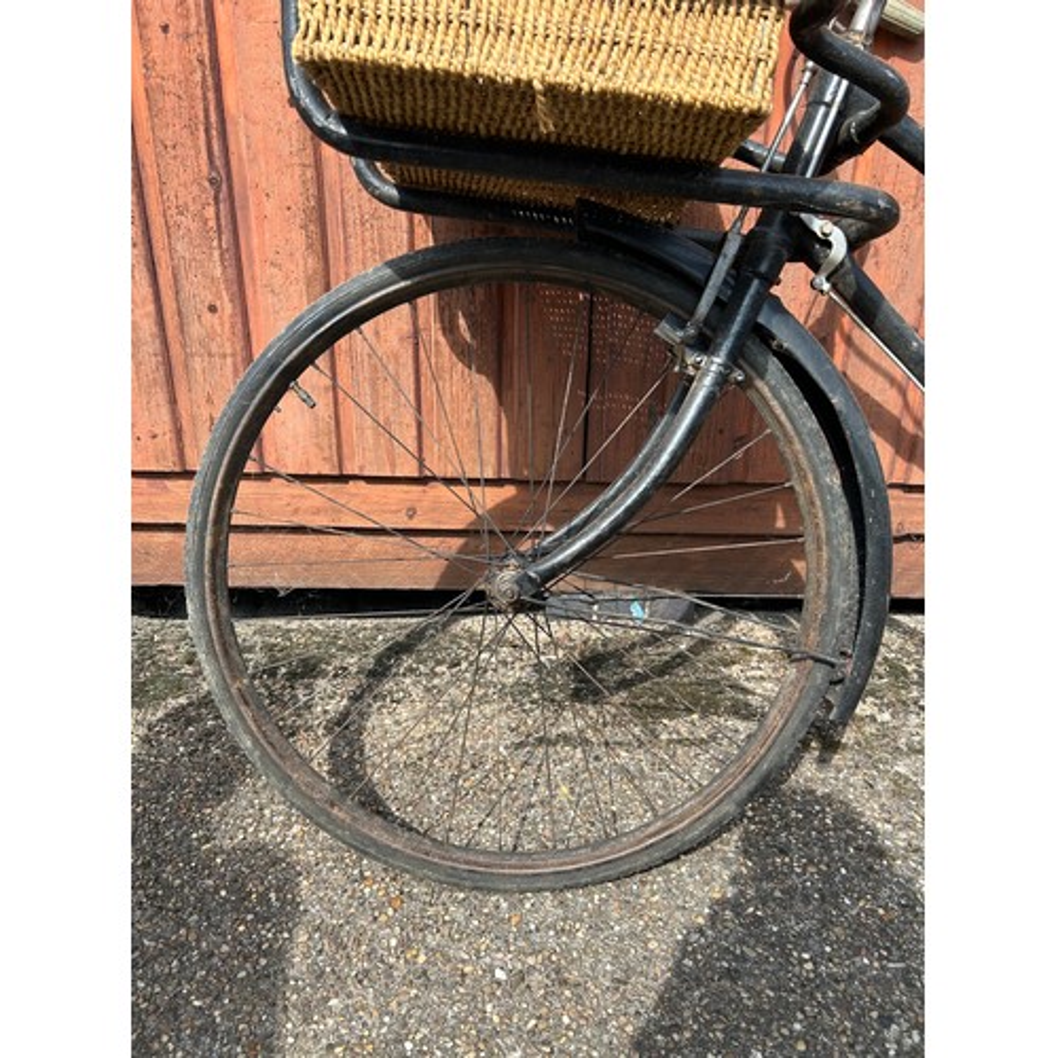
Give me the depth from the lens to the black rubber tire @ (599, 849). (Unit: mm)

about 1012 mm

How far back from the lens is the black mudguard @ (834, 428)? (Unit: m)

about 0.979 m

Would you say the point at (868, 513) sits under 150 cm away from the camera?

yes

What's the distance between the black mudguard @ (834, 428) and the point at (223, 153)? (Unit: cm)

about 77.0 cm

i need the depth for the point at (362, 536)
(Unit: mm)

about 1427 mm

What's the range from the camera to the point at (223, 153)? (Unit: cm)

about 122.5 cm

